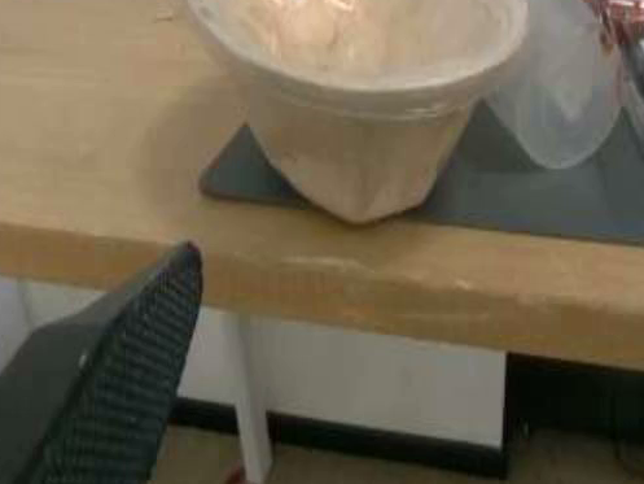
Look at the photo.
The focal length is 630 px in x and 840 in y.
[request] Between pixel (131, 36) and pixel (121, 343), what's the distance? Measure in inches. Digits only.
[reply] 16
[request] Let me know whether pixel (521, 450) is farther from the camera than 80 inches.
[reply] no
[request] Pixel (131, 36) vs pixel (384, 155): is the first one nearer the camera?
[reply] no
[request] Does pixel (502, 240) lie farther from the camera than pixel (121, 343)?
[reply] yes
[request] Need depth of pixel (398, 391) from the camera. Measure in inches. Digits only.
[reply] 43
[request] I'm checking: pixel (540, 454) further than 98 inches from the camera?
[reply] no
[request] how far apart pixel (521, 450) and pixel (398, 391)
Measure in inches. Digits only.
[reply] 10
